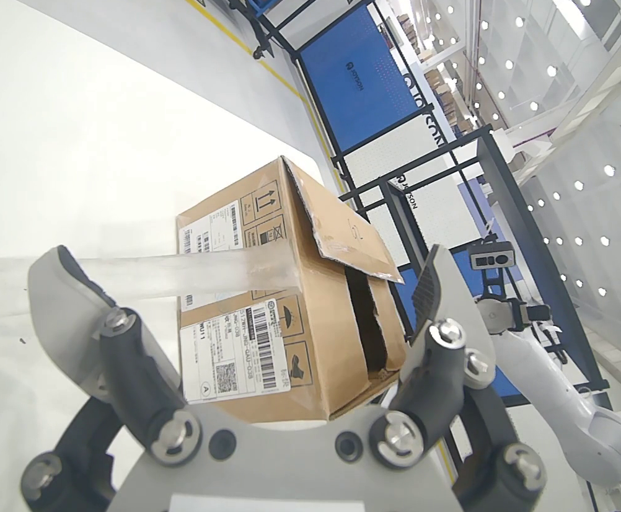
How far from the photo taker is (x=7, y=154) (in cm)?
21.2

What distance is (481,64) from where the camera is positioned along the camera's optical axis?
187.75 inches

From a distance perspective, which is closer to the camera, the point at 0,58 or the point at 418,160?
the point at 0,58

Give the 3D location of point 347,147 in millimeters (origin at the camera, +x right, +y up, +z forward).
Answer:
(424, 1240, 3364)

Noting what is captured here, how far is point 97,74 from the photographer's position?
12.30 inches

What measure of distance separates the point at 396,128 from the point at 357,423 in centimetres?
346.7

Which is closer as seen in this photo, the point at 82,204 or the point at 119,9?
the point at 82,204

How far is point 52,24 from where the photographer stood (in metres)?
0.27

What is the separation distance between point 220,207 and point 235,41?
2.63 metres

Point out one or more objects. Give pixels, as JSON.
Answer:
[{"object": "clear tape strip", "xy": [155, 274]}]

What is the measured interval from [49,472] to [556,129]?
6.15 m

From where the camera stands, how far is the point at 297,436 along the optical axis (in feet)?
0.20

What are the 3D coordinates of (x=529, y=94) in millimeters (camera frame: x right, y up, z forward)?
(3465, 2533, 4568)

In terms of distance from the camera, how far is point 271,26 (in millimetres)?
2993

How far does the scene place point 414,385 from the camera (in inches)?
2.97

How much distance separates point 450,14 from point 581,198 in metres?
3.58

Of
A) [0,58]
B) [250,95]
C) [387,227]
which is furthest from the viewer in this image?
[387,227]

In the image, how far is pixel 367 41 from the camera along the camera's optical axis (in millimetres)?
3148
